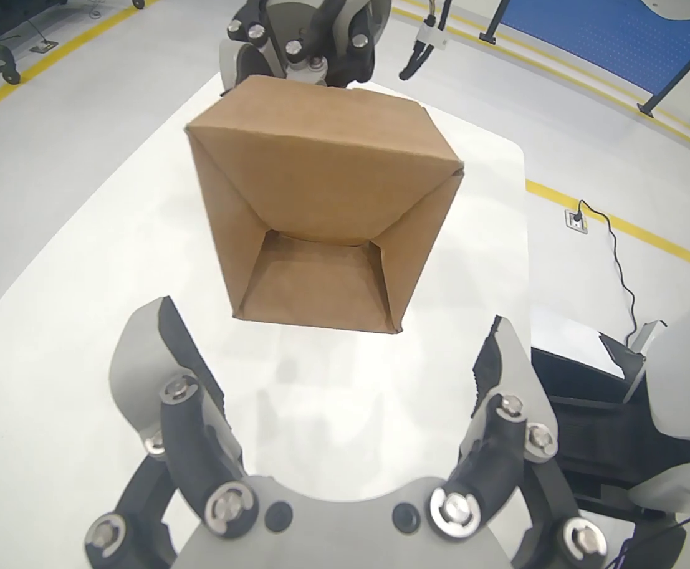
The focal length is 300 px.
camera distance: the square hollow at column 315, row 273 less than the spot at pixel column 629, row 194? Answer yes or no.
Yes
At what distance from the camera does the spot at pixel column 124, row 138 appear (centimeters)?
Looks like 124.8 cm.
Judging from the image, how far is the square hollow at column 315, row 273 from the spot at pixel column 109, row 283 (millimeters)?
Just about 291 mm.
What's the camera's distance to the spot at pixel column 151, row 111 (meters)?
1.356 m, roughly.
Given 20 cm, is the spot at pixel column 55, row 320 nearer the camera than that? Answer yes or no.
No
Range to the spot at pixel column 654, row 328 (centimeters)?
Roughly 114.7 cm from the viewpoint.
